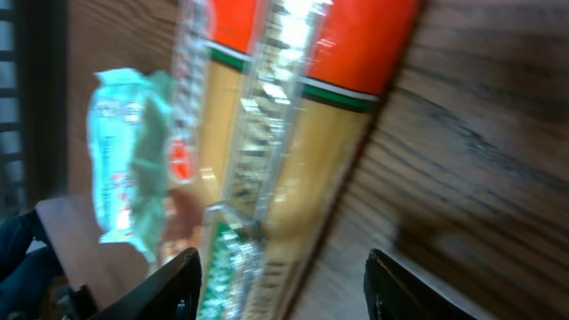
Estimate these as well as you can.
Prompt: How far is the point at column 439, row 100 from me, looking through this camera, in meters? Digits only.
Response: 0.087

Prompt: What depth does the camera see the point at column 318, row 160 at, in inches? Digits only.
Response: 3.5

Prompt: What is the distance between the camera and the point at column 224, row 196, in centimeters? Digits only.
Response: 10.4

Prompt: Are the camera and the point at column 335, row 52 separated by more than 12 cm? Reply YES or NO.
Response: NO

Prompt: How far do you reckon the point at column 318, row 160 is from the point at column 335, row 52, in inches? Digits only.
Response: 1.3

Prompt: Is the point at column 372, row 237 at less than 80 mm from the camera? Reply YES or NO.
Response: NO

